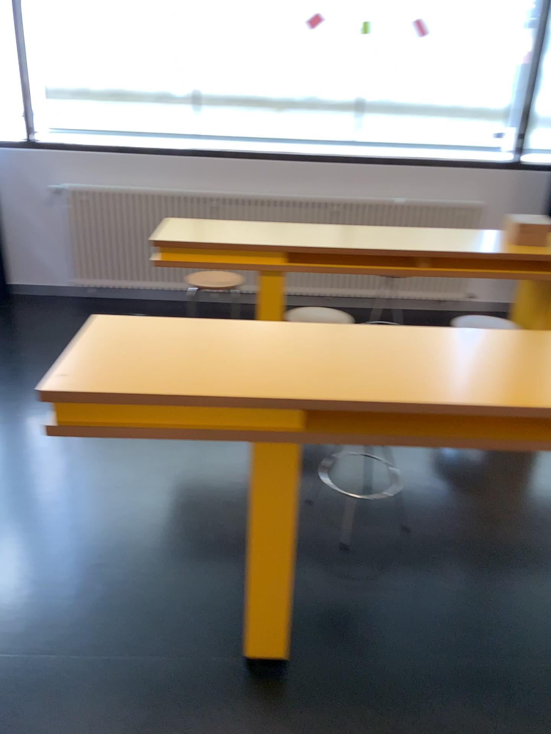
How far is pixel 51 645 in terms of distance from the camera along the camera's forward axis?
1.79 metres

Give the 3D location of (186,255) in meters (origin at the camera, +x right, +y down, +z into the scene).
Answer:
(-0.41, -0.49, 2.84)

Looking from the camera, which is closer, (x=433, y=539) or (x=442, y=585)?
(x=442, y=585)

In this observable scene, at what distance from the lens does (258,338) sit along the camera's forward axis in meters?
1.68

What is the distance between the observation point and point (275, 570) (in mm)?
1594

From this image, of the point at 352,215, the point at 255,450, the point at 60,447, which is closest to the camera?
the point at 255,450

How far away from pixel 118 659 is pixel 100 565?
1.30 ft

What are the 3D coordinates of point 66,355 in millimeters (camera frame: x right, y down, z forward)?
(-528, -9, 1538)

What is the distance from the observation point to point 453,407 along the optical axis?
139cm

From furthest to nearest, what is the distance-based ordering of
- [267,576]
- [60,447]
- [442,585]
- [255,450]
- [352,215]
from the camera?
[352,215] > [60,447] > [442,585] > [267,576] > [255,450]

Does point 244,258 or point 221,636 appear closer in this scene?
point 221,636

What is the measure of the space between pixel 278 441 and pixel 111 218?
11.2 ft

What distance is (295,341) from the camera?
5.48 feet

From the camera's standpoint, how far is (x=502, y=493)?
101 inches

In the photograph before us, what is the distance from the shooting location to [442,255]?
2.82 meters

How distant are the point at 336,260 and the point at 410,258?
0.35 meters

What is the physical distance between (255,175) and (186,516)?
9.15ft

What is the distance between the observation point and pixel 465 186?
4.36 meters

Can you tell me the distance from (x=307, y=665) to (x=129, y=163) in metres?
3.59

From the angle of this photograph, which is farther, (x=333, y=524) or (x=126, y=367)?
(x=333, y=524)

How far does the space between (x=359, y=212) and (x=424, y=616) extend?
2921 millimetres

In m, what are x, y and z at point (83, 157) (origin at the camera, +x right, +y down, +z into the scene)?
(-1.35, -1.42, 4.29)

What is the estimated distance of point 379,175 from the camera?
4.37 m
